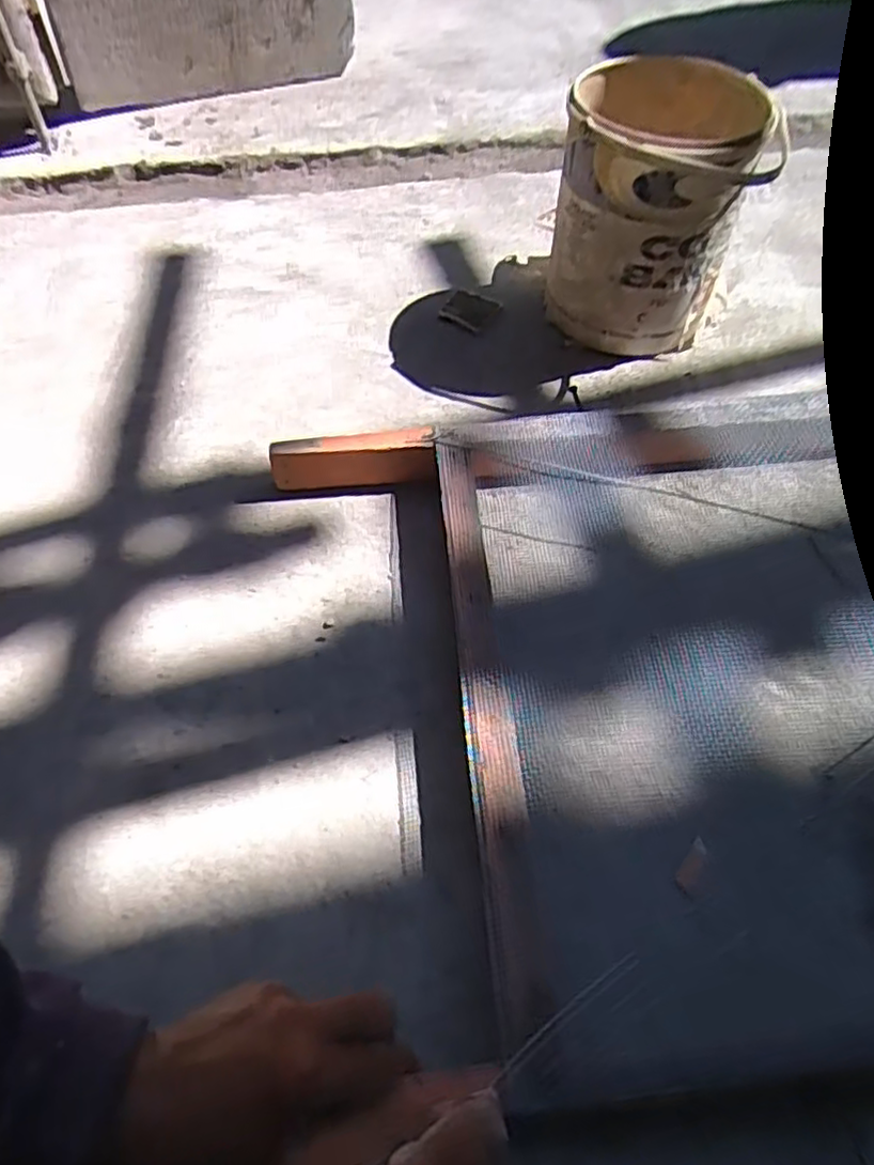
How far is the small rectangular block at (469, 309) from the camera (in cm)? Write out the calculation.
Edges: (445, 301), (494, 322)
True span ≈ 5.6 cm
Span in the image = sqrt((494 - 445)^2 + (322 - 301)^2) = 53 px
Focal length ≈ 730 px
Distance = focal length * true span / span in the image = 730 * 5.6 / 53 = 77.1 cm
